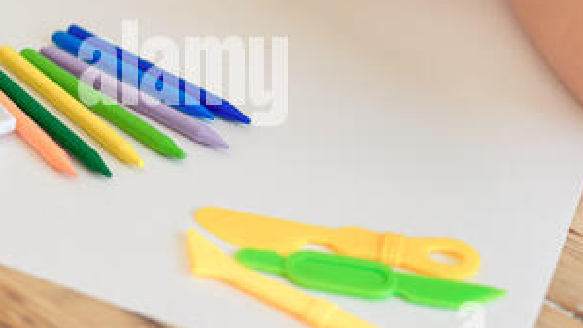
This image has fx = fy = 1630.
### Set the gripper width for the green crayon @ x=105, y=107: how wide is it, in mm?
9 mm

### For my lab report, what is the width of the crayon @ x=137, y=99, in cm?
0.8 cm

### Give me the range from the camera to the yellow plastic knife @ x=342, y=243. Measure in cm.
68.9 cm

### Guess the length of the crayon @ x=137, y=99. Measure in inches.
3.8 in

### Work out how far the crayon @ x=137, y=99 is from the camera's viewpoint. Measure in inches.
29.7 in

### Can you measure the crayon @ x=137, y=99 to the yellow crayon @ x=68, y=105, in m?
0.032 m

